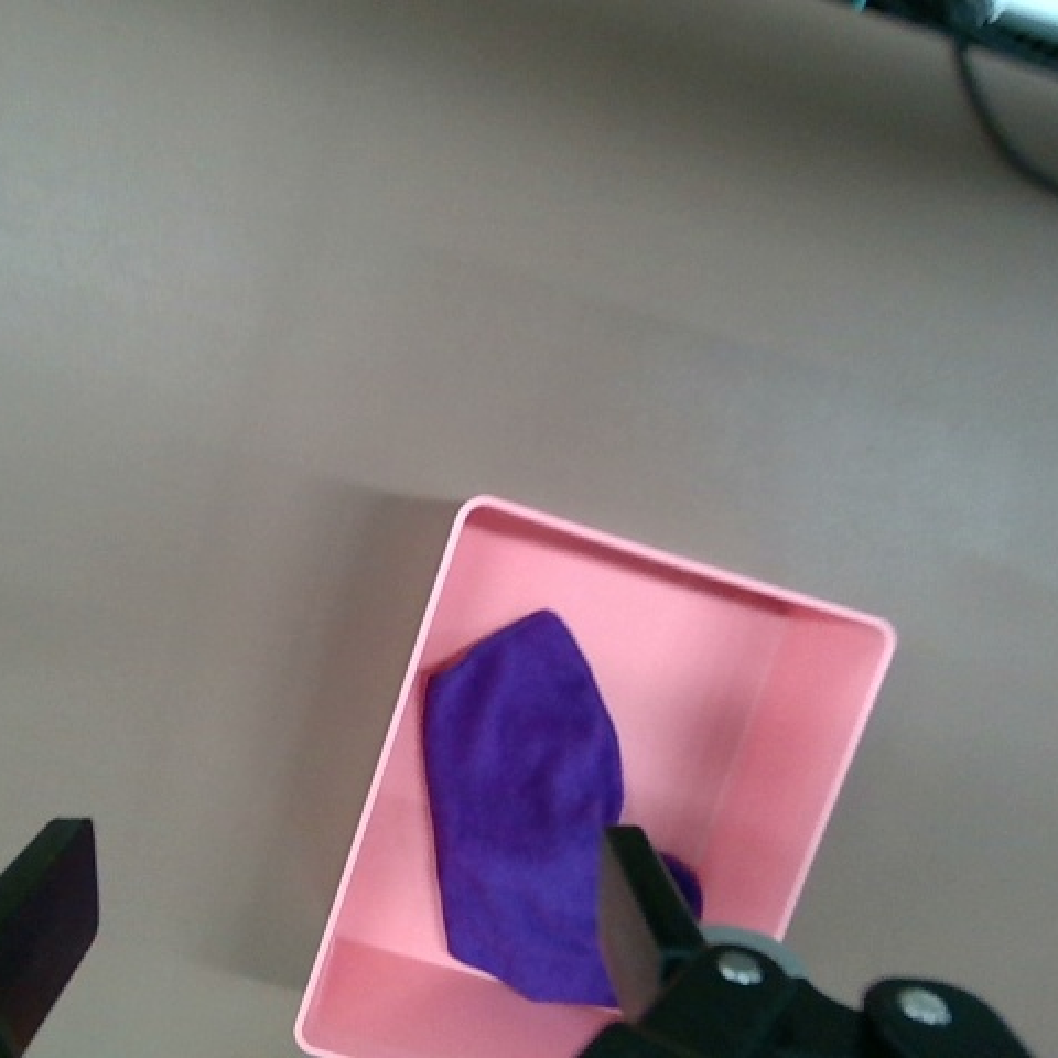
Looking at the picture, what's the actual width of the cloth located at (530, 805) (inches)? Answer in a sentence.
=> The cloth located at (530, 805) has a width of 4.8 inches.
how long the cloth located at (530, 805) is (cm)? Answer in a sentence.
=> The maximum extent of the cloth located at (530, 805) is roughly 24.7 centimeters.
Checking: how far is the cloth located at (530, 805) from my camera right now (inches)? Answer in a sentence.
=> The camera is separated from the cloth located at (530, 805) by 21.3 inches.
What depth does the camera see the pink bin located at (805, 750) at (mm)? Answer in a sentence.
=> The pink bin located at (805, 750) appears at a camera distance of 494 millimeters.
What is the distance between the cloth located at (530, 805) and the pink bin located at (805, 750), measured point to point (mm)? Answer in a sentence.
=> The straight-line distance between the cloth located at (530, 805) and the pink bin located at (805, 750) is 168 millimeters.
